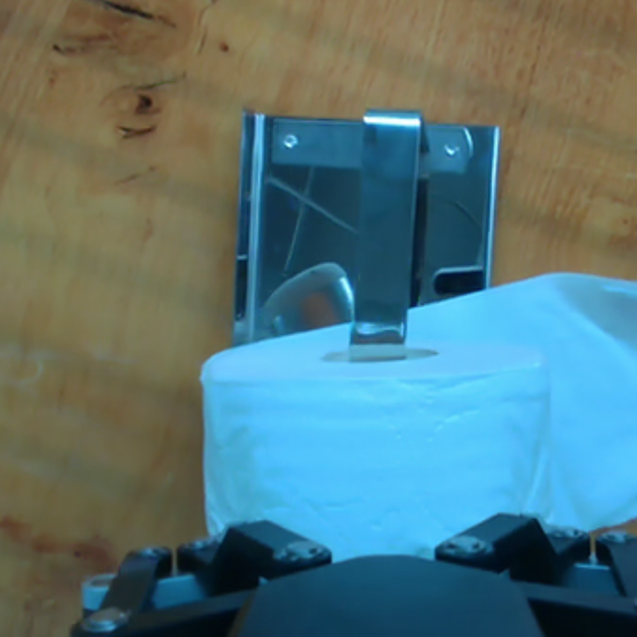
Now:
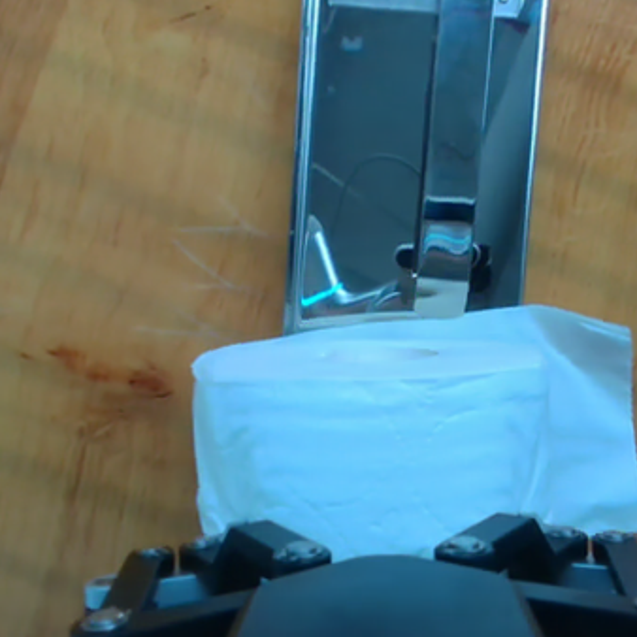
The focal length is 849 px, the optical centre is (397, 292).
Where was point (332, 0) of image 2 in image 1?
[276, 158]
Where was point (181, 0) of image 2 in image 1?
[125, 163]
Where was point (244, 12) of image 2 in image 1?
[187, 170]
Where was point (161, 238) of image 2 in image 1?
[106, 403]
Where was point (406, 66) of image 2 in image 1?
[352, 222]
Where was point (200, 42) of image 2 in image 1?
[144, 203]
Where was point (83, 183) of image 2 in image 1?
[27, 350]
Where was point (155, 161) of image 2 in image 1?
[99, 324]
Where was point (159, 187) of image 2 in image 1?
[103, 351]
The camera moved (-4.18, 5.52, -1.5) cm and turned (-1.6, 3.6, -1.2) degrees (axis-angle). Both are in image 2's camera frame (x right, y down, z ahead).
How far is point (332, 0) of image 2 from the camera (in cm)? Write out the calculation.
Match in image 1: (276, 158)
Lens distortion: small
With the camera's turn undone = (276, 158) rotated by (1.6, -3.6, 1.2) degrees = (223, 129)
Parallax in y = 129 − 0 = 129 px
Pixels from centre = 129 − 292 = -163 px
Depth = (focal length × move down − pixels from centre × move ahead) / parallax = (849 × 5.52 − (-163) × (-1.5)) / 129 = (4686.48 − 244.5) / 129 = 4441.98 / 129 = 34.4 cm
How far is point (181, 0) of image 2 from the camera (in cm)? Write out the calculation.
Match in image 1: (125, 163)
Lens distortion: small
With the camera's turn undone = (125, 163) rotated by (1.6, -3.6, 1.2) degrees = (67, 129)
Parallax in y = 129 − 0 = 129 px
Pixels from centre = 129 − 292 = -163 px
Depth = (focal length × move down − pixels from centre × move ahead) / parallax = (849 × 5.52 − (-163) × (-1.5)) / 129 = (4686.48 − 244.5) / 129 = 4441.98 / 129 = 34.4 cm
